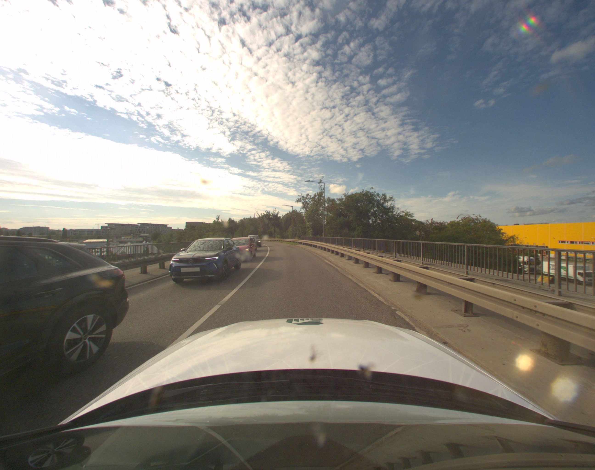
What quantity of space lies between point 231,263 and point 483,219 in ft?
141

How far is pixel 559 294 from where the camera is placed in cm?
472

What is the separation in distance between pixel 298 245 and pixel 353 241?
10.2 meters

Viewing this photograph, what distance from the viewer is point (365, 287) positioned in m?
6.01

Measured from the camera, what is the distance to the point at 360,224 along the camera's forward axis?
32.4 m

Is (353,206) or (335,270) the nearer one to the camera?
(335,270)

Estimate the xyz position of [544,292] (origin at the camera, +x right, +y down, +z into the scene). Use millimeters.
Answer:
(5371, 1286, 4923)

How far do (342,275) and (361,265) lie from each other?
1.91 meters

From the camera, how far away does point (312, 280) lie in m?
7.24

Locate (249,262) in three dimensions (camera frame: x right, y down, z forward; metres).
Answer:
(-2.97, 1.62, 12.60)

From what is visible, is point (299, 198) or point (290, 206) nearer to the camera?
point (299, 198)

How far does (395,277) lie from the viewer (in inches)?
252

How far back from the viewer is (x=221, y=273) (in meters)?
7.55

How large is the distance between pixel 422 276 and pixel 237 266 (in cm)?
801

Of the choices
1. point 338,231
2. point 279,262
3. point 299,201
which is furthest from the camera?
point 299,201

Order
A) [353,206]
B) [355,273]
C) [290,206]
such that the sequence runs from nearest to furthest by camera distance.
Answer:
[355,273], [353,206], [290,206]

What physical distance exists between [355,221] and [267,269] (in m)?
22.5

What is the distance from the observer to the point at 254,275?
8490 millimetres

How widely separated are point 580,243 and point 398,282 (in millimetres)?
122285

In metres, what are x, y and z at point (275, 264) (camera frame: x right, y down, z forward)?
(-1.39, 1.58, 11.63)

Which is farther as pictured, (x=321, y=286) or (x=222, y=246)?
(x=222, y=246)

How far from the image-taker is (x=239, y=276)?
27.6ft

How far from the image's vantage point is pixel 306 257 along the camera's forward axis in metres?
14.2
